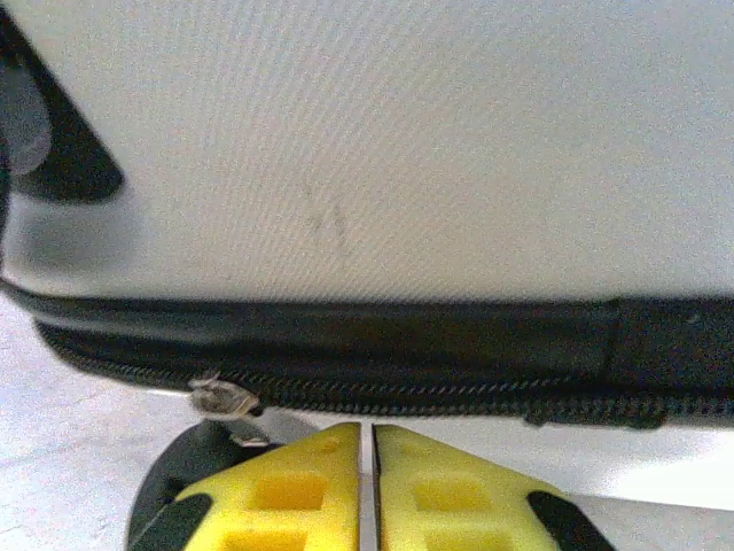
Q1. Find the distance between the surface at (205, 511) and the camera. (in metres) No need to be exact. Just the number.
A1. 0.06

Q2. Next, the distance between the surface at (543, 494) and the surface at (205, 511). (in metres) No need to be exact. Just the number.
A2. 0.05

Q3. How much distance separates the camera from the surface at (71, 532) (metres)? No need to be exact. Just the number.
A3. 0.22

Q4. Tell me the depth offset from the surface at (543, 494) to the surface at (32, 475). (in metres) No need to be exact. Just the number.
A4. 0.18

